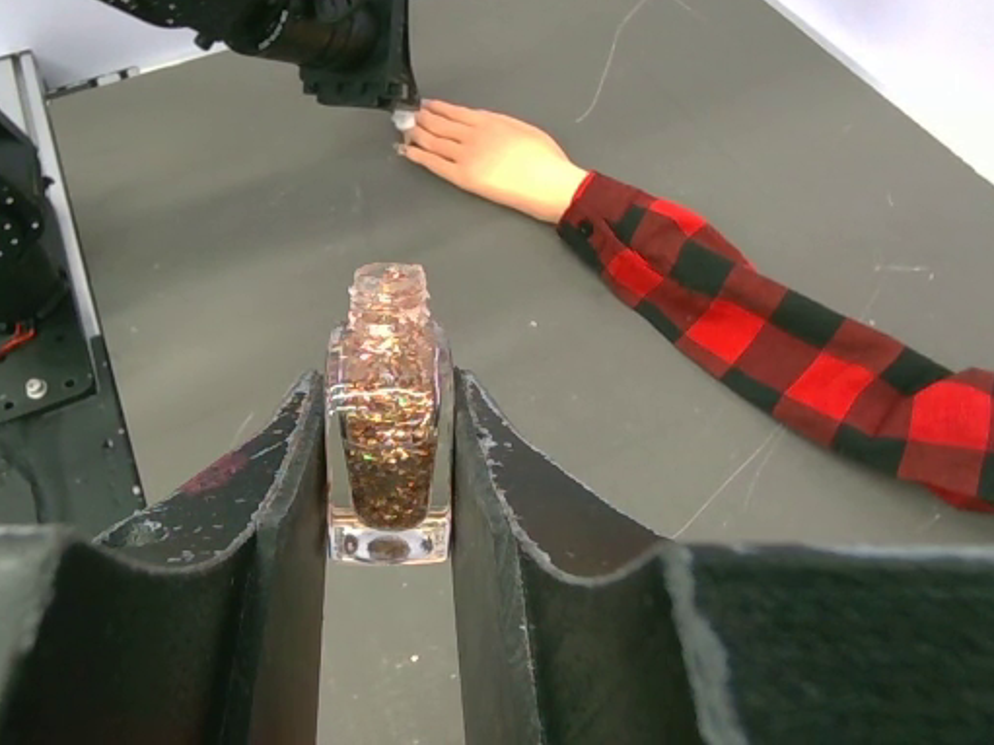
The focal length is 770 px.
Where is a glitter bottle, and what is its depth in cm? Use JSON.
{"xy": [390, 366], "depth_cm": 11.9}
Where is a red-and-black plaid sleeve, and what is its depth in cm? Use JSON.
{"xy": [952, 432], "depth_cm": 43.6}
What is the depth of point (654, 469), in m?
0.482
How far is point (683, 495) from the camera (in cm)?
47.2
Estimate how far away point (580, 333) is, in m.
0.543
